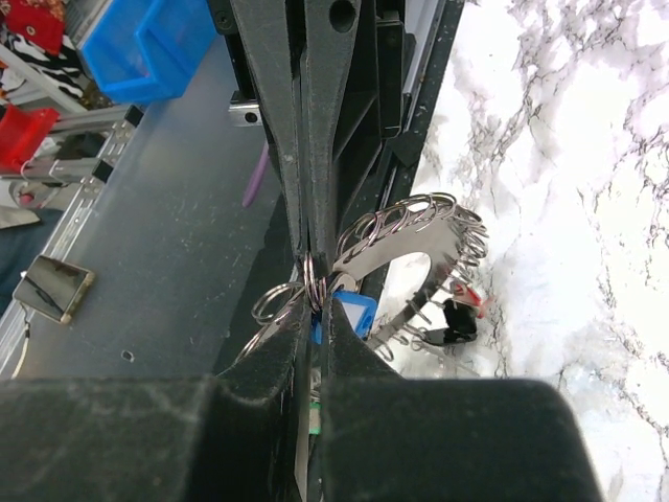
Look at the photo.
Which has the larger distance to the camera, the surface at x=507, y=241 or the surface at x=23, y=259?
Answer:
The surface at x=23, y=259.
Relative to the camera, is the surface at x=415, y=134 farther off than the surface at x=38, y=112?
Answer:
No.
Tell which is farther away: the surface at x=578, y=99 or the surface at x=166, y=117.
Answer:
The surface at x=166, y=117.
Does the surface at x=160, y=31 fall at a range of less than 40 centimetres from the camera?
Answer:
No.
